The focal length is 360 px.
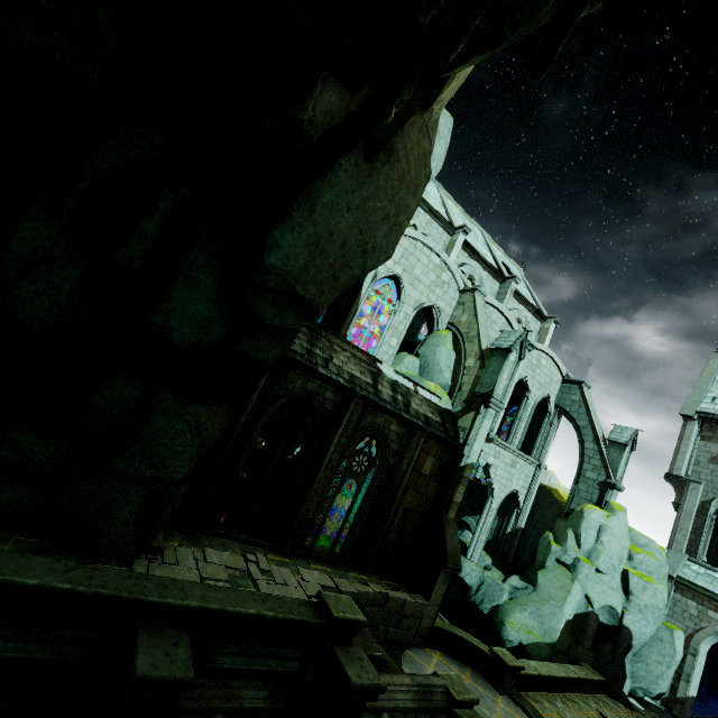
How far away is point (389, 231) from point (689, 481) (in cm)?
2525

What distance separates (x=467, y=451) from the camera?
14930 mm

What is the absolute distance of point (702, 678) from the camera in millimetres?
22312

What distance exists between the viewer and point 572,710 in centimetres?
1365

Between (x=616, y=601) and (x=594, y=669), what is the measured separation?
334cm

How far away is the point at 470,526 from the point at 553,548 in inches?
287

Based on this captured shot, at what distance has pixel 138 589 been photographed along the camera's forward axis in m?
6.02

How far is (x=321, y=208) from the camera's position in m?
7.88

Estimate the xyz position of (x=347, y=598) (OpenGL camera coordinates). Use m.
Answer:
(-0.28, -5.75, -8.62)

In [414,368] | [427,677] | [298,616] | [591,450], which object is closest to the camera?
[298,616]

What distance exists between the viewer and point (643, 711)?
16766 millimetres

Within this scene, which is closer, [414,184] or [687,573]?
[414,184]

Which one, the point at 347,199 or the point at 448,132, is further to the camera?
the point at 448,132

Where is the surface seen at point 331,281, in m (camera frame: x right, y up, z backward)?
(-0.73, 2.06, -9.48)

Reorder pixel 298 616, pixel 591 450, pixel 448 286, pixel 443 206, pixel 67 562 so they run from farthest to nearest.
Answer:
pixel 443 206, pixel 591 450, pixel 448 286, pixel 298 616, pixel 67 562

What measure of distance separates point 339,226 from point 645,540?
24.0m

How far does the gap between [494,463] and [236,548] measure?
16.9m

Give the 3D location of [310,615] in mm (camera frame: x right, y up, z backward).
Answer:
(-1034, -5434, -7609)

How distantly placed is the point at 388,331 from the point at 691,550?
859 inches

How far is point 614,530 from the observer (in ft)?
63.4

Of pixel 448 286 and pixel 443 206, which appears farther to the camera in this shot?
pixel 443 206

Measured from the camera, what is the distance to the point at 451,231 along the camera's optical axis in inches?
931

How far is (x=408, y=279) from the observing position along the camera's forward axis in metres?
18.3
